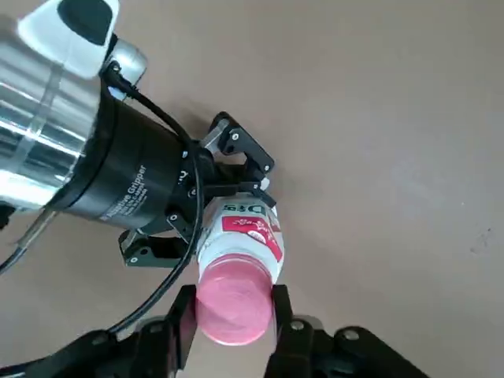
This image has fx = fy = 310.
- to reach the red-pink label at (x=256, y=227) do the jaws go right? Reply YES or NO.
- YES.
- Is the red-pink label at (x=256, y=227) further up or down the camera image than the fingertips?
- The red-pink label at (x=256, y=227) is further up in the camera image.
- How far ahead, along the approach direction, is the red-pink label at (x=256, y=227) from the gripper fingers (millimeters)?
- The red-pink label at (x=256, y=227): 40 mm.
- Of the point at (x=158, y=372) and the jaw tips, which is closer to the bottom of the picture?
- The point at (x=158, y=372) is nearer the bottom of the picture than the jaw tips.
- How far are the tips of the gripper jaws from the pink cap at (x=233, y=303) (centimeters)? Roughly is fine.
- Around 1 cm, I'd say.
